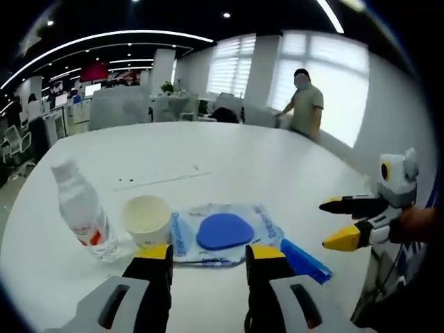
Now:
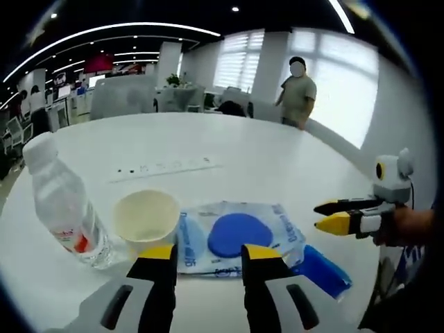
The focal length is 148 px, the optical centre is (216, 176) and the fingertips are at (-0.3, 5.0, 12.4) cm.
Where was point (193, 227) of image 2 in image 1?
[184, 225]
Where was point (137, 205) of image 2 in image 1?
[137, 206]
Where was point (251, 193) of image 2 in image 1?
[236, 195]
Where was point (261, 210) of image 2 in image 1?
[244, 210]
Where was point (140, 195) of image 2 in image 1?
[138, 200]
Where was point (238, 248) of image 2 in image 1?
[222, 241]
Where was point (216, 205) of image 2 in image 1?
[203, 207]
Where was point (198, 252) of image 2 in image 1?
[188, 245]
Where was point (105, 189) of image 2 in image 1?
[107, 196]
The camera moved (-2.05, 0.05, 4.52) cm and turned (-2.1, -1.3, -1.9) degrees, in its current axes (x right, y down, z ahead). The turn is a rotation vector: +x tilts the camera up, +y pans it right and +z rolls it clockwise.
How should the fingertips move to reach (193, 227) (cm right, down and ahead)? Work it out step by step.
In image 1: (184, 225)
Lens distortion: small
With the camera's turn undone = (184, 225) rotated by (2.1, 1.3, 1.9) degrees = (186, 218)
Parallax in y = 218 − 227 = -9 px, too small to triangulate
Depth ≈ 20.6 cm
Right of the camera ≈ -3.3 cm
Down from the camera ≈ 7.6 cm
Offset = (right, down, depth) − fingertips = (-3.3, 7.6, 20.6) − (-0.3, 5.0, 12.4) = (-3.0, 2.6, 8.2) cm
Between the fingers? no
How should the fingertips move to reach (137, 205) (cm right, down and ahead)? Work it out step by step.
In image 1: (137, 206)
Lens distortion: too large to triangulate
Depth ≈ 15.5 cm
Right of the camera ≈ -9.4 cm
Down from the camera ≈ 3.4 cm
Offset = (right, down, depth) − fingertips = (-9.4, 3.4, 15.5) − (-0.3, 5.0, 12.4) = (-9.1, -1.6, 3.1) cm
Between the fingers? no
